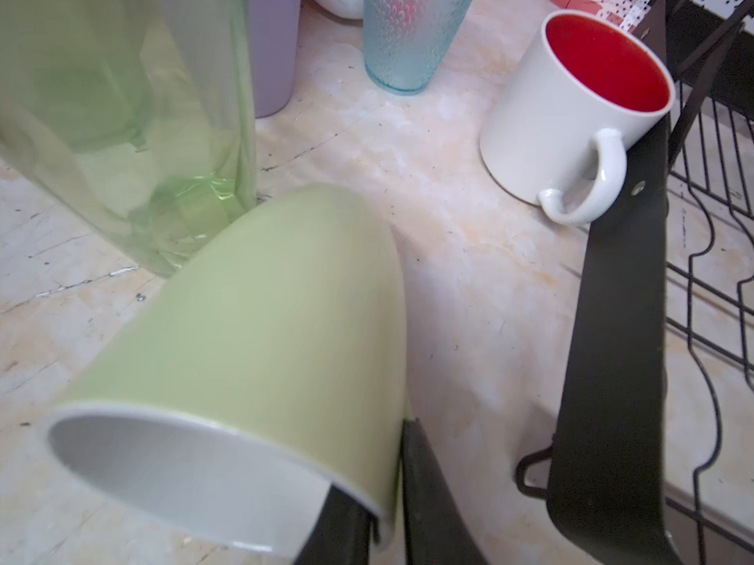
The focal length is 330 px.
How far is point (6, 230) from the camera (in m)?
0.15
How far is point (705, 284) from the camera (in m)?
0.23
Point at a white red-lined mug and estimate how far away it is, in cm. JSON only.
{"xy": [609, 66], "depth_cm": 21.7}
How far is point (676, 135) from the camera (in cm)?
18.8
